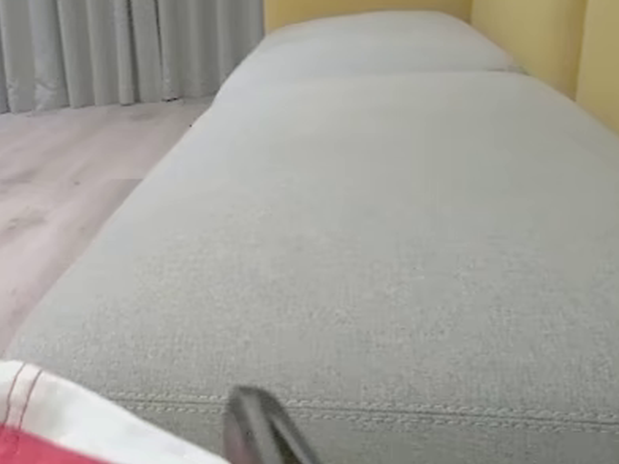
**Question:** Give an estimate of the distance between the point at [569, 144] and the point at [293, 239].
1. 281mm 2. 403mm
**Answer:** 2.

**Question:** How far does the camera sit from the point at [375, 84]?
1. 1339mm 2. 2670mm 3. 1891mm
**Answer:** 1.

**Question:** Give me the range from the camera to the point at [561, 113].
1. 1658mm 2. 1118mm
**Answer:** 2.

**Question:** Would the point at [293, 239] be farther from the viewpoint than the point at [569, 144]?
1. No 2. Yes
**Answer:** 1.

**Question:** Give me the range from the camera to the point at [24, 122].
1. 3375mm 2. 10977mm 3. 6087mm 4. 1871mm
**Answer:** 1.

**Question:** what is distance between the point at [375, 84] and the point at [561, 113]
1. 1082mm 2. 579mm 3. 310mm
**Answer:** 3.

